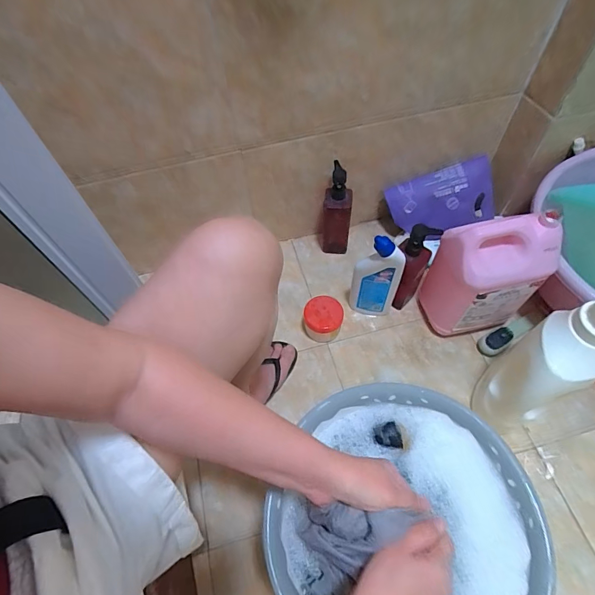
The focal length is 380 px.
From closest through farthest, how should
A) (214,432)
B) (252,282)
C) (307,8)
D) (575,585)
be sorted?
1. (214,432)
2. (252,282)
3. (307,8)
4. (575,585)

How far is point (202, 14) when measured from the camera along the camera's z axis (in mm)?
361

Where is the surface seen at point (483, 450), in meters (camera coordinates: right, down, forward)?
(0.217, 0.178, 0.438)

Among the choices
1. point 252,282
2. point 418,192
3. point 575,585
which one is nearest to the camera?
point 252,282

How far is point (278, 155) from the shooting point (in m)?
0.604

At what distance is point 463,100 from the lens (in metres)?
0.615

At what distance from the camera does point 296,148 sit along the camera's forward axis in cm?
60.4

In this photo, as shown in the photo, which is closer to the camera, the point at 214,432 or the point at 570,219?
the point at 214,432

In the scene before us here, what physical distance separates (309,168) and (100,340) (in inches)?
19.48

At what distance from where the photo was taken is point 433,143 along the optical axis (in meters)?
0.676

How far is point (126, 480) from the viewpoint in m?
0.347

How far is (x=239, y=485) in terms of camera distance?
591 mm

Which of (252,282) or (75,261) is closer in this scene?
(252,282)

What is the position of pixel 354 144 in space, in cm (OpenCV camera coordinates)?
(9.5, -25.7, 63.4)

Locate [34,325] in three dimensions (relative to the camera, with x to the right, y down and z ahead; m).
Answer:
(-0.151, 0.016, 0.216)

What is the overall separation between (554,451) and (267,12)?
737mm

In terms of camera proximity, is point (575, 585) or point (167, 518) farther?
point (575, 585)

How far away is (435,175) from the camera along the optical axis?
71.1 centimetres

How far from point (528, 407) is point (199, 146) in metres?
0.593

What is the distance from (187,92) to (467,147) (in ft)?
1.663

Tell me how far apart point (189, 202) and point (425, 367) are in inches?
20.11

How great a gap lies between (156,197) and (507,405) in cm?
61.6

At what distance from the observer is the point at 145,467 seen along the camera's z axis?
35.9cm
